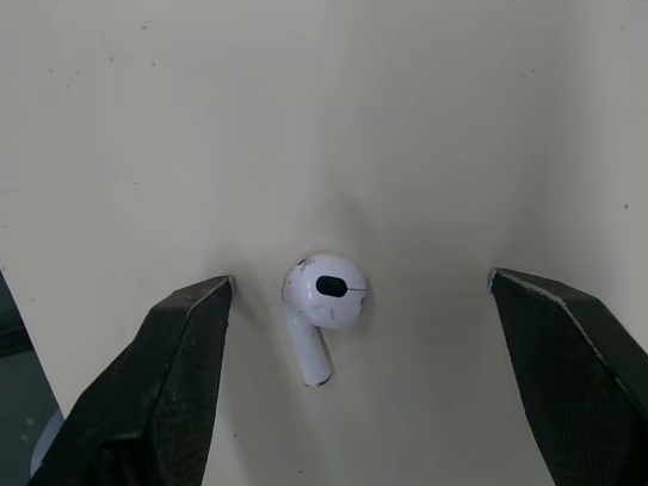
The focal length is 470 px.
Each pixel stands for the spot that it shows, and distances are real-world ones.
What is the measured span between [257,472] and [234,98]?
9.0 centimetres

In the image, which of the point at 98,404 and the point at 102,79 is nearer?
the point at 98,404

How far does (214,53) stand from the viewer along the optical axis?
0.306 ft

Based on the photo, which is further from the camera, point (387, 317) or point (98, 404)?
point (387, 317)

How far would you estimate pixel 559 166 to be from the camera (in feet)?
0.317

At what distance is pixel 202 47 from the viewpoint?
93 millimetres

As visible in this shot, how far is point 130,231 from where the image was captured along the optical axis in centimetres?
10.3

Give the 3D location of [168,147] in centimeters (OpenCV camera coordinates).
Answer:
(-3.3, -2.0, 9.8)

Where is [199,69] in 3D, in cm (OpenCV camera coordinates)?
(-2.5, -3.5, 9.4)

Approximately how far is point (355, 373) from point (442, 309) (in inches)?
0.99

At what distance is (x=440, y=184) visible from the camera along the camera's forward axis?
9.8 centimetres

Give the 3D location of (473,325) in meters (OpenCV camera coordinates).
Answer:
(0.034, 0.019, 0.106)

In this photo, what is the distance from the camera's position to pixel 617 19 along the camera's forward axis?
0.292ft

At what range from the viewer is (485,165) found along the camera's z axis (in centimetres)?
9.7

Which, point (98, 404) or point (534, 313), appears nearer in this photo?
point (98, 404)

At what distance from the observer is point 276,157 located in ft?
0.320

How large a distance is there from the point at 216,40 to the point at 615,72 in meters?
0.080

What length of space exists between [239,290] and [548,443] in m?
0.067

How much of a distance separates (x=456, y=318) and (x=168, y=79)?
0.263 feet

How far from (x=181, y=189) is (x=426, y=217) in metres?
0.053

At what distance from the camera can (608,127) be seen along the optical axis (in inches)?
3.72
